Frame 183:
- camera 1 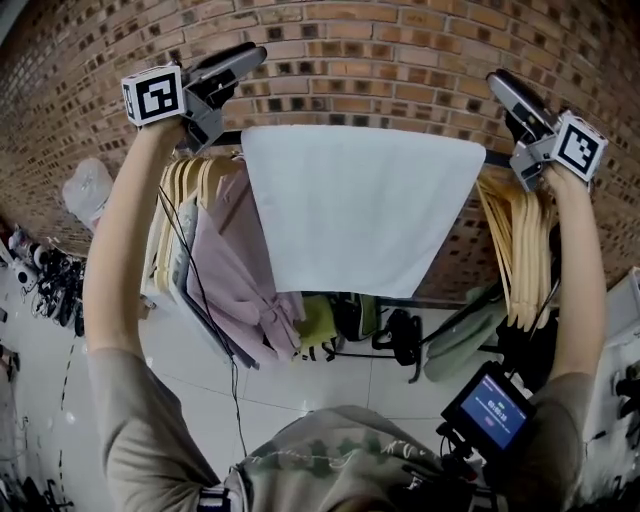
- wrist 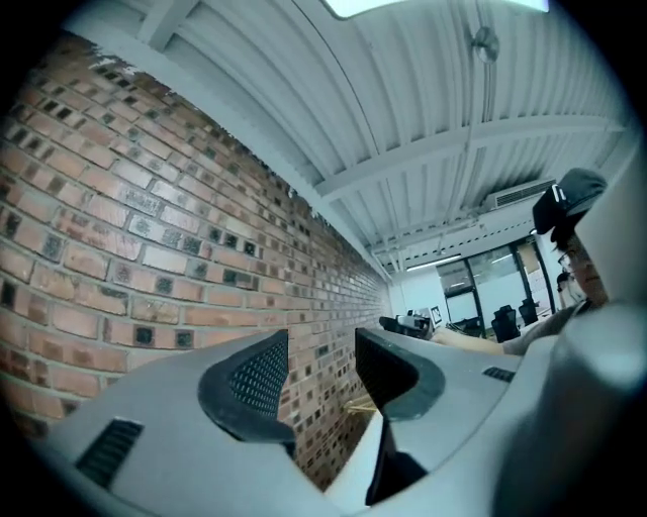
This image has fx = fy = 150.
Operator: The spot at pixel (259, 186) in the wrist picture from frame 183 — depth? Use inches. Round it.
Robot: 25 inches
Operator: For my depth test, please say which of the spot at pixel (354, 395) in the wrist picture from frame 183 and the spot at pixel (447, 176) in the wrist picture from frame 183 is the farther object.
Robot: the spot at pixel (447, 176) in the wrist picture from frame 183
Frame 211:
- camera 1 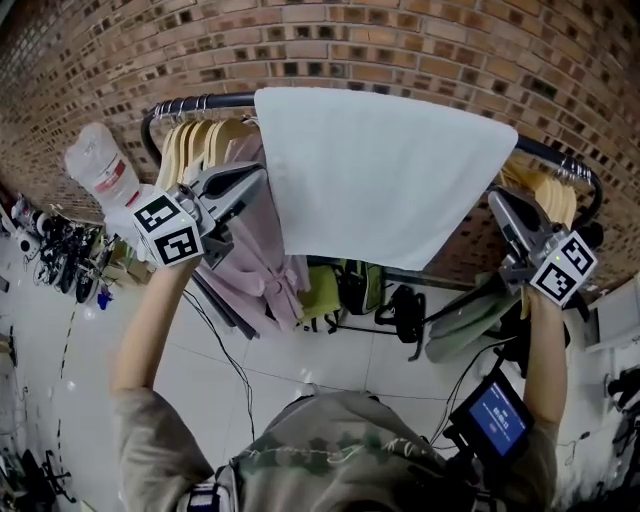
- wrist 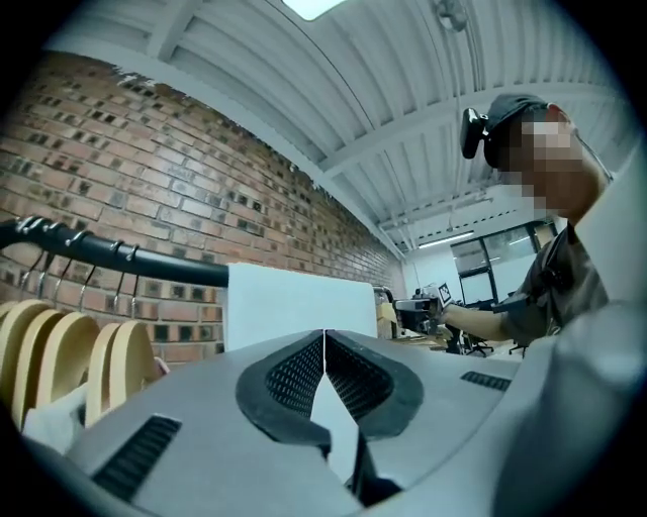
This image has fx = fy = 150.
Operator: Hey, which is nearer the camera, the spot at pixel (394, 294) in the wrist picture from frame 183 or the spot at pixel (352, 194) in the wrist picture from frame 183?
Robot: the spot at pixel (352, 194) in the wrist picture from frame 183
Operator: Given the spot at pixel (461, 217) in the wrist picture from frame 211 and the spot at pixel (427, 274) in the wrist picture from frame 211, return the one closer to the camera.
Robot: the spot at pixel (461, 217) in the wrist picture from frame 211
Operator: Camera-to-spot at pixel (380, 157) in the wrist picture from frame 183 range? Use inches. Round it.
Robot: 45 inches
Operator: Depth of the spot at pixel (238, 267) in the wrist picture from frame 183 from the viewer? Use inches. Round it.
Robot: 18 inches
